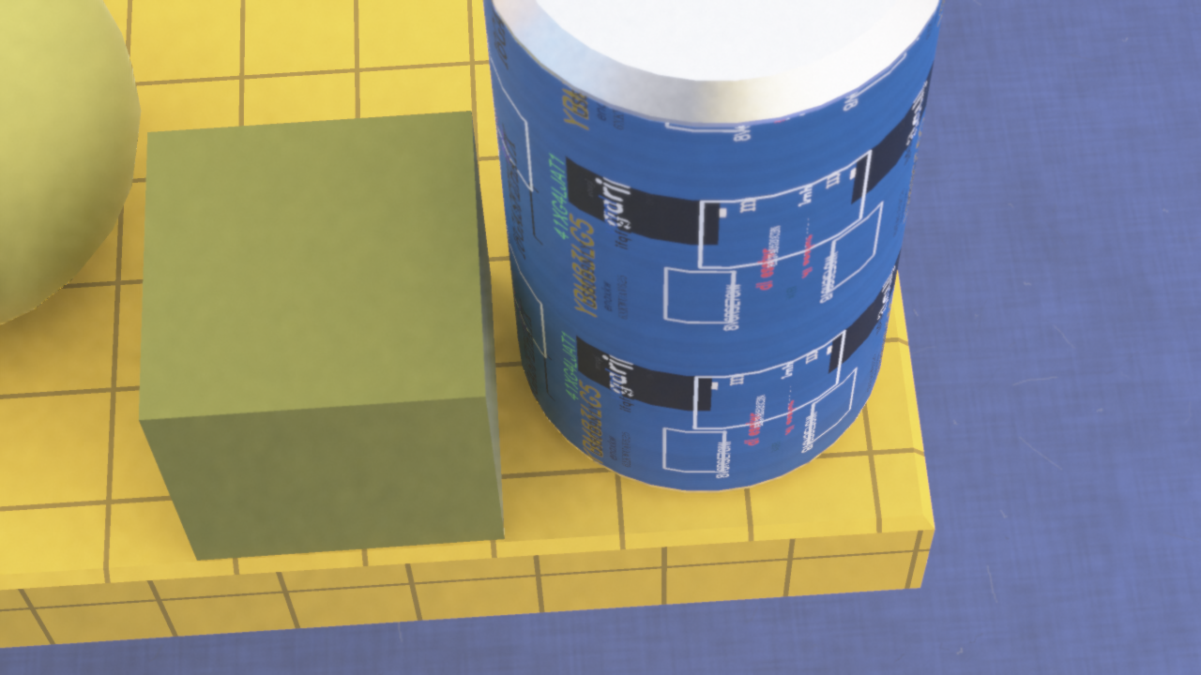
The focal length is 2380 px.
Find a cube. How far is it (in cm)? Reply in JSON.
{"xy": [321, 336], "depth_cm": 37.4}
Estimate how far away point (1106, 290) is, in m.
1.184
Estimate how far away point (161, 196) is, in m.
0.388
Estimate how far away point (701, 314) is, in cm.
36.0
